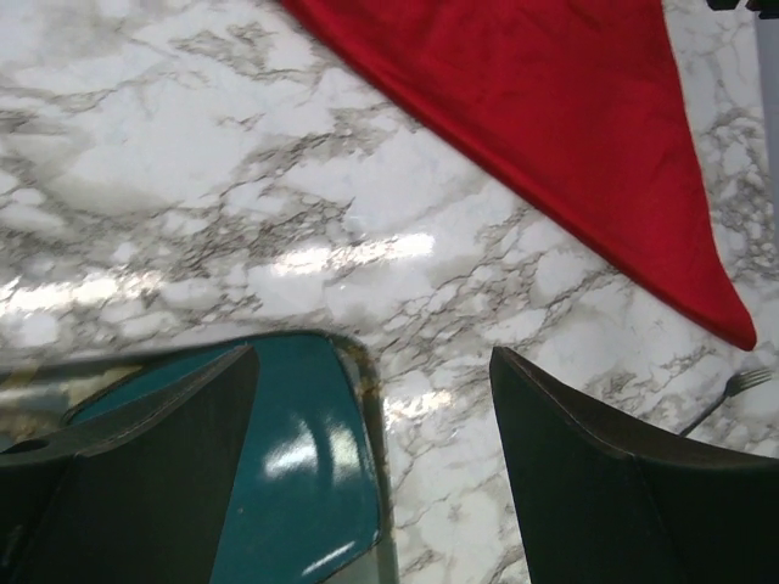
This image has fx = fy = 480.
**Align with the cloth @ (558, 91): left or right? Tell me briefly.**
Going by the photo, right.

**How far back from the lens is the cloth @ (558, 91)? Tell me briefly.**
47.0 centimetres or so.

